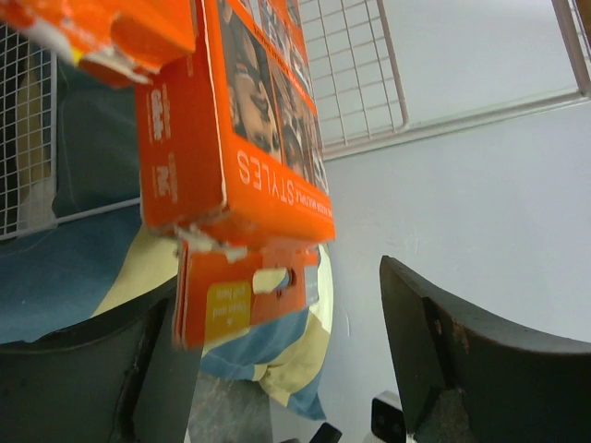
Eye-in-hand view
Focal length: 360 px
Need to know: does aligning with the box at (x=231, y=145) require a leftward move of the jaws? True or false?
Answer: True
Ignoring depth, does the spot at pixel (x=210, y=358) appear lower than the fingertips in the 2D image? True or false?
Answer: True
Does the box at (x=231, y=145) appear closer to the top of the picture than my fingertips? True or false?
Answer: True
